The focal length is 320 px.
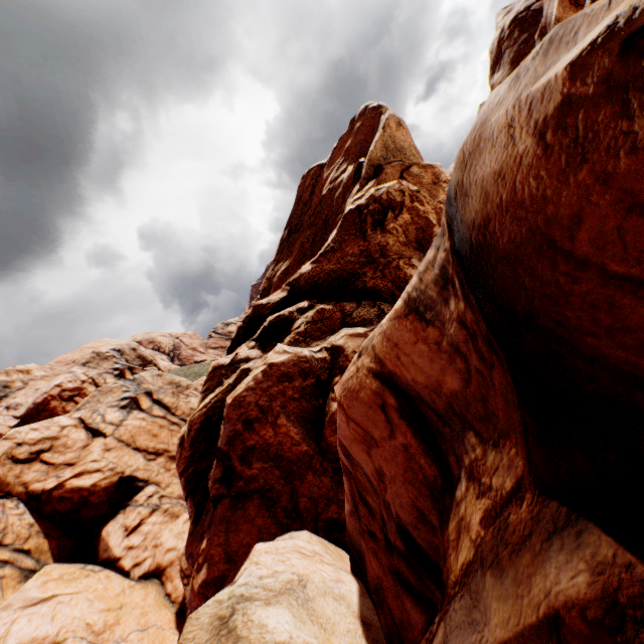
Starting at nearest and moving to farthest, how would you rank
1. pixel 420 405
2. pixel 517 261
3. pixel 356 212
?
pixel 517 261 < pixel 420 405 < pixel 356 212

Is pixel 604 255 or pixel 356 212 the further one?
pixel 356 212

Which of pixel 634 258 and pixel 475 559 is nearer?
pixel 634 258

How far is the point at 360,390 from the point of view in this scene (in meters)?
6.47

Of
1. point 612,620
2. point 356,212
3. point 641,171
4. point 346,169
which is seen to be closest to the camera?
point 641,171

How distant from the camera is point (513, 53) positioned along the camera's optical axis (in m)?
24.5

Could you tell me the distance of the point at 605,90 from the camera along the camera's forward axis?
227cm

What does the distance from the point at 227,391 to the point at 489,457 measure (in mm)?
10221

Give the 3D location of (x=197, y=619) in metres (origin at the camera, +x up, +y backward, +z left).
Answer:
(-4.49, -4.86, 1.88)

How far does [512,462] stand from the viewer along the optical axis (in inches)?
138

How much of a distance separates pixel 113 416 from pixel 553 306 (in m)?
32.2

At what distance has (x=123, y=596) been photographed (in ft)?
54.7

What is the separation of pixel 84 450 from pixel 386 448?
27.6m

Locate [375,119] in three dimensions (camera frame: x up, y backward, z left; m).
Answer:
(11.83, -18.78, -3.14)

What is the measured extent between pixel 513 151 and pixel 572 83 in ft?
2.40

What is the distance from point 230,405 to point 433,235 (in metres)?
11.6

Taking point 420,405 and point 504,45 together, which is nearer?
point 420,405

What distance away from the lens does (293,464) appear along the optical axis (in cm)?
972

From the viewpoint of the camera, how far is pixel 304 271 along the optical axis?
15.1 metres

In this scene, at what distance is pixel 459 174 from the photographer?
4.66m

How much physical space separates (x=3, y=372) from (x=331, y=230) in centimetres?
9209

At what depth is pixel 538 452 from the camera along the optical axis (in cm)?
312

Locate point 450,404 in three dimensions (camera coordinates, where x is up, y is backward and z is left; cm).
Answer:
(-121, -476, -190)
